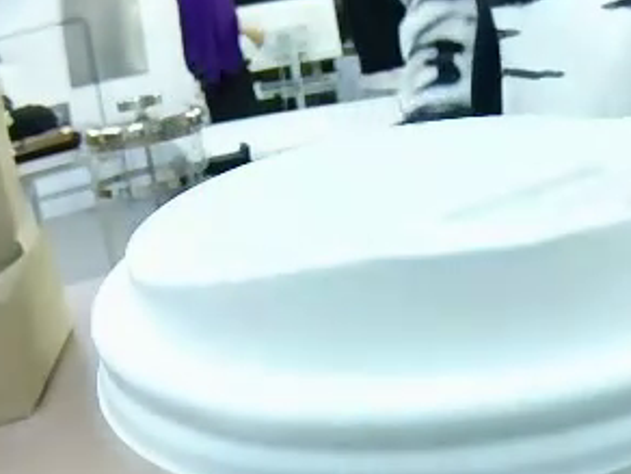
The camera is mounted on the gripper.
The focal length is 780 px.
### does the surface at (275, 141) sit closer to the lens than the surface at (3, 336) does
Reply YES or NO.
NO

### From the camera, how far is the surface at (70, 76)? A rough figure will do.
Depth: 611 centimetres.

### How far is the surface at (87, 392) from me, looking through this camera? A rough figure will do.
52 centimetres, roughly.

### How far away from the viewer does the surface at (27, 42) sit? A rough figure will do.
593 centimetres from the camera.

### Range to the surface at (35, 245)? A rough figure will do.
The surface at (35, 245) sits about 58 centimetres away.

